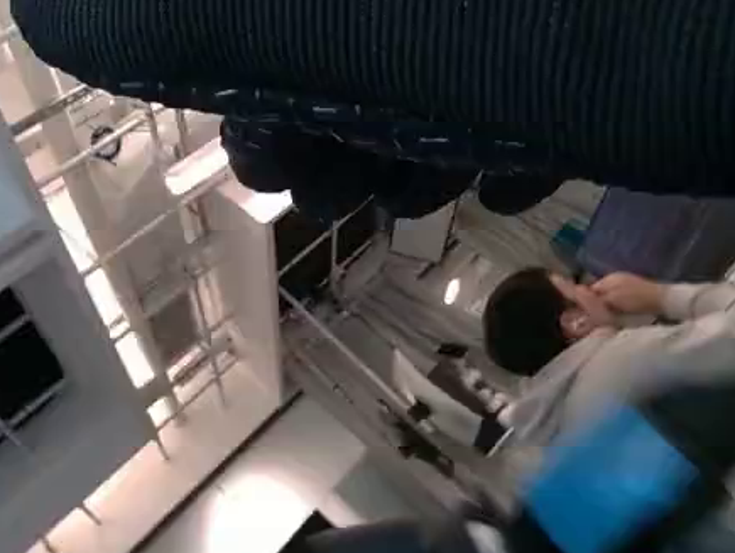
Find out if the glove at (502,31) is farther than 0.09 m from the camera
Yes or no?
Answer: no
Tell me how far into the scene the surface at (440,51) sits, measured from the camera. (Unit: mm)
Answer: about 67 mm
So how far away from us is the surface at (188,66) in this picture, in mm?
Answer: about 78 mm
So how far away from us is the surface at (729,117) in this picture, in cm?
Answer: about 6.0 cm
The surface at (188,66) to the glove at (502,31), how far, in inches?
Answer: about 1.4 in
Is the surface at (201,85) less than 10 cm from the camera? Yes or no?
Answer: yes
